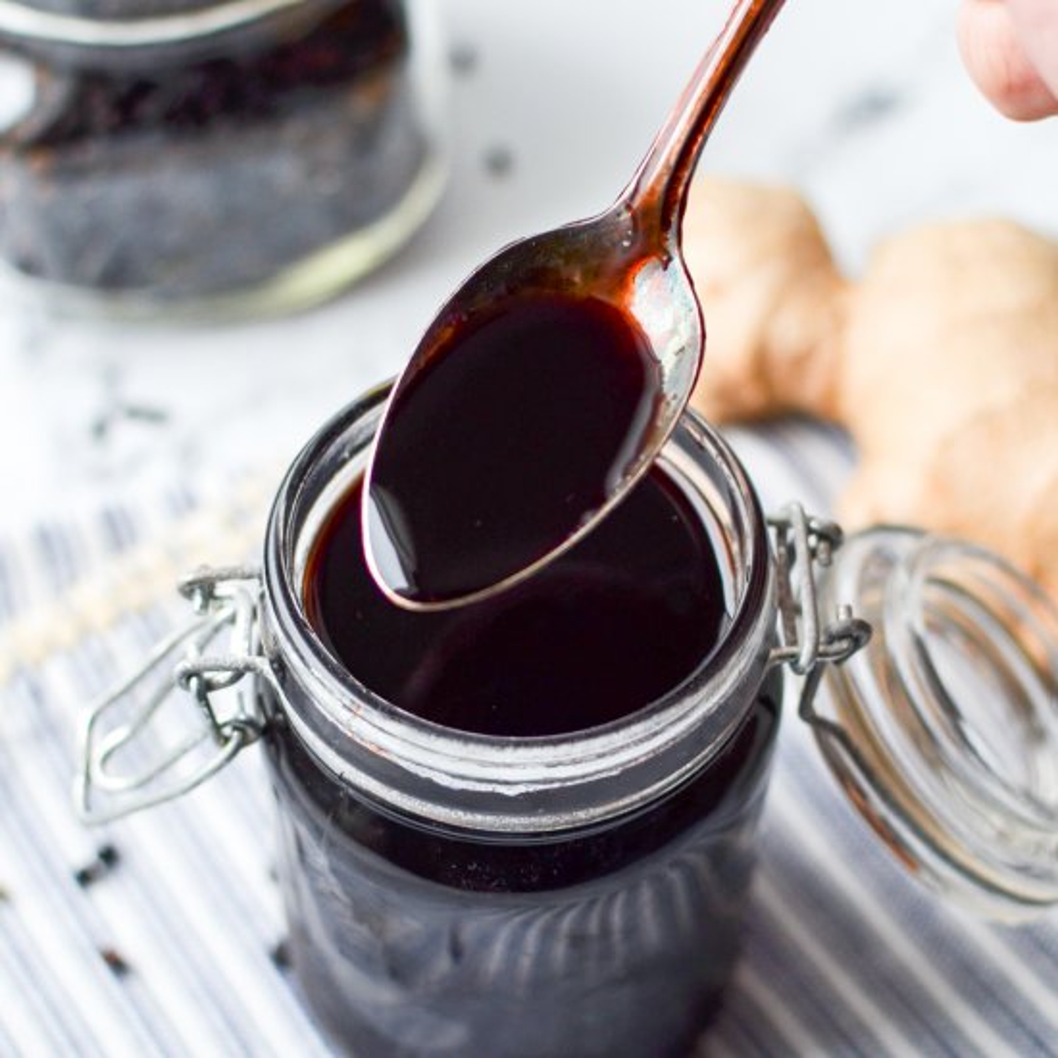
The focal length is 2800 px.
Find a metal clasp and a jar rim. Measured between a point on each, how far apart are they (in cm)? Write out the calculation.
Metal clasp: pixel (177, 680), depth ≈ 34.9 cm
Jar rim: pixel (491, 758), depth ≈ 32.4 cm
Difference in the image plane ≈ 4.0 cm
Depth difference = 34.9 − 32.4 = 2.5 cm
Distance = √(difference in the image plane² + depth difference²) = √(4.0² + 2.5²) = 4.7 cm
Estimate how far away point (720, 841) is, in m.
0.36
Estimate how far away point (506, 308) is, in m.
0.36
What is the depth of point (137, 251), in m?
0.49
